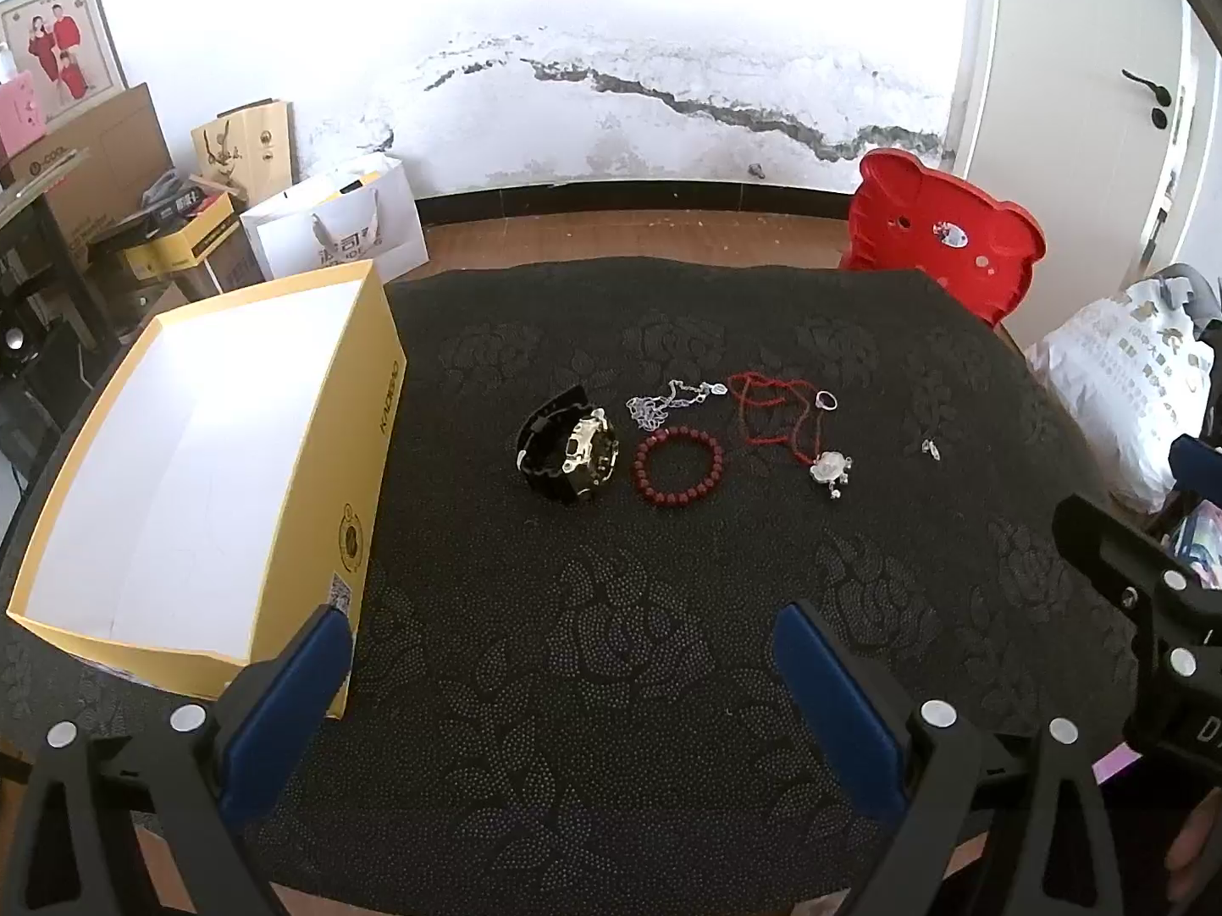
### Which side of the frame, left or right, holds the silver pendant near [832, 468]?
A. left
B. right
B.

### Does the silver pendant appear somewhere other than right of the photo's centre?
A. yes
B. no
B.

### With the gripper at the image centre, which of its sides is less likely to bump the white paper bag near [356, 212], right or left?
A. right
B. left
A.

### Pushing the white paper bag near [356, 212] leftward: does that bring it nearer the image centre?
A. no
B. yes
A.

### Sweeping your eyes across from the right edge, would the yellow box near [210, 506] be seen after or before the midpoint?
A. after
B. before
A.

